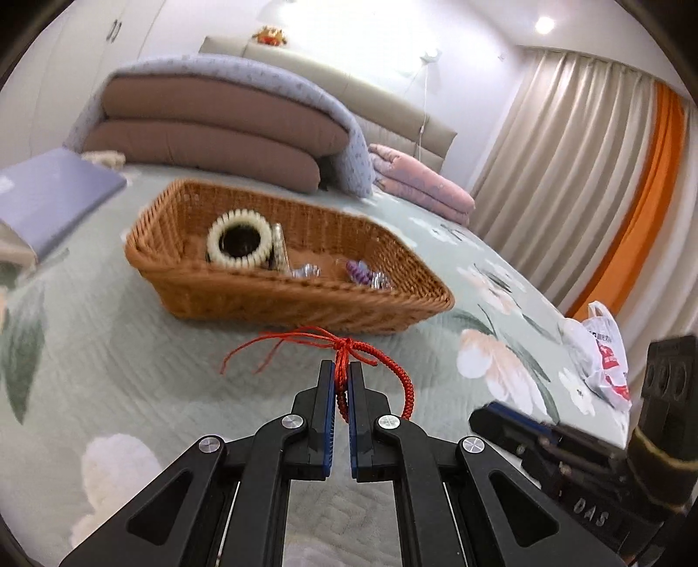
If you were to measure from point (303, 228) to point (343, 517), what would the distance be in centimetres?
30.5

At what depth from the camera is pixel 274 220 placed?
309 mm

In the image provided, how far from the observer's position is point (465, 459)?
0.197 ft

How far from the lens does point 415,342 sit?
0.288 m

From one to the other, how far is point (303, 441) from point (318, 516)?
8.6 centimetres

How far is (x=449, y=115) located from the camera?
171.1cm

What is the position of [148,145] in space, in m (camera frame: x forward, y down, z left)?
(0.396, -0.332, 0.421)

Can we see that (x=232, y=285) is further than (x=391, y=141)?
No

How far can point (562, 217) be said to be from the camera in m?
1.311

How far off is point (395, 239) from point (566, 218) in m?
1.758

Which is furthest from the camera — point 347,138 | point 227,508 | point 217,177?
point 347,138

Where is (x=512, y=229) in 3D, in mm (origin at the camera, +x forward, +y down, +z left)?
(1682, -514, -1263)

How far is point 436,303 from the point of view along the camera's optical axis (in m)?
0.233

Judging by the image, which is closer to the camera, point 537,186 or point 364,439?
point 364,439

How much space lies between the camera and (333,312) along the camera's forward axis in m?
0.209

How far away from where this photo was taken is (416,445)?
0.225ft

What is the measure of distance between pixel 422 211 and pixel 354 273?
108.9 centimetres

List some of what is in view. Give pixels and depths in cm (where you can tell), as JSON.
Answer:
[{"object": "wicker basket", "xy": [306, 297], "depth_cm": 17.1}, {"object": "cream beaded bracelet", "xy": [238, 238]}, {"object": "pink quilt", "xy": [419, 183], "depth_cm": 124.7}, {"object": "blue folder", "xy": [48, 196]}, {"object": "red braided cord bracelet", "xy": [406, 384]}, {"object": "plastic bag", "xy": [602, 349]}]
